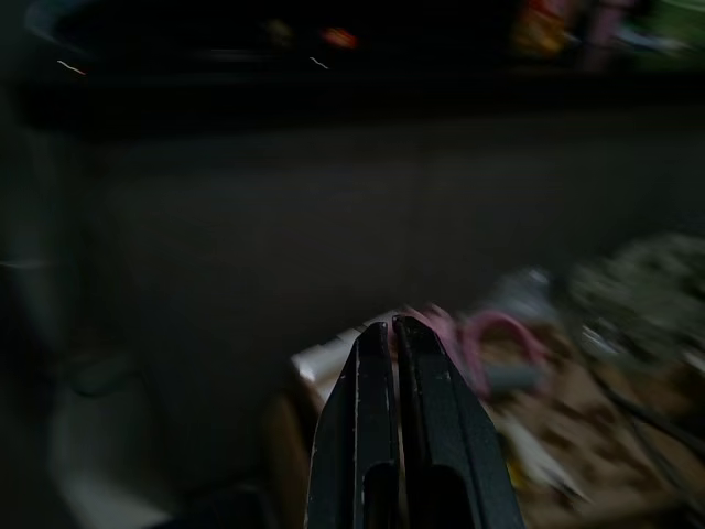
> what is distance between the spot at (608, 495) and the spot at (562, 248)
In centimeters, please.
Approximately 49.9 cm.
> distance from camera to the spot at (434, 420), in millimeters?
Approximately 72 mm.
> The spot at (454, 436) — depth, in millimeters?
Approximately 70 mm.
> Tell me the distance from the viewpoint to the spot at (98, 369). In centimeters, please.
Approximately 78.1 cm.
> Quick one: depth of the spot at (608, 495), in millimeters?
Approximately 511 mm.
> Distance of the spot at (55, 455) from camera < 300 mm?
No.
